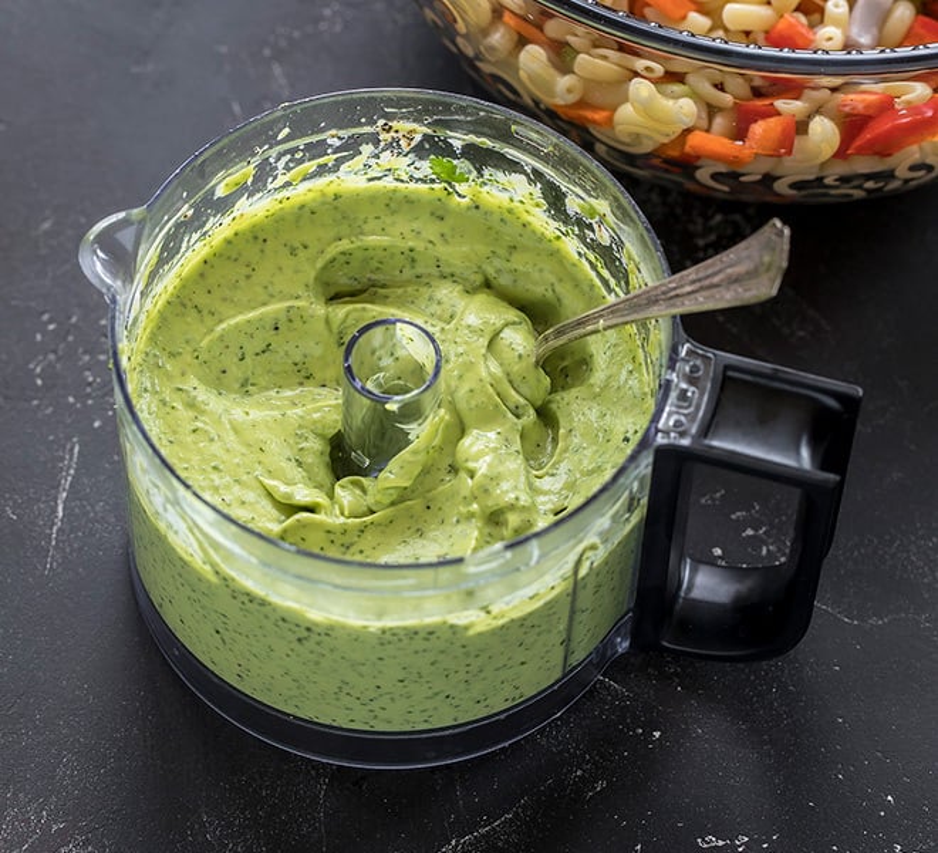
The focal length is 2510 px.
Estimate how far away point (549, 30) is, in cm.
86.0
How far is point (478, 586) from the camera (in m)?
0.741
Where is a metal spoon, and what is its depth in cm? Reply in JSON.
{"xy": [688, 290], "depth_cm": 74.6}
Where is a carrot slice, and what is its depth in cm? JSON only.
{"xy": [718, 148], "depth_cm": 87.0}
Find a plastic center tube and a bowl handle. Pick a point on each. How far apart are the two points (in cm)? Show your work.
Plastic center tube: at (385, 393), depth: about 82.9 cm
Bowl handle: at (759, 449), depth: about 74.2 cm
Gap in the image plane: about 11.5 cm
Depth gap = 82.9 - 74.2 = 8.7 cm
Distance = sqrt(gap in the image plane^2 + depth gap^2) = sqrt(11.5^2 + 8.7^2) = 14.4 cm
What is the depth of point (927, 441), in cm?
90.1
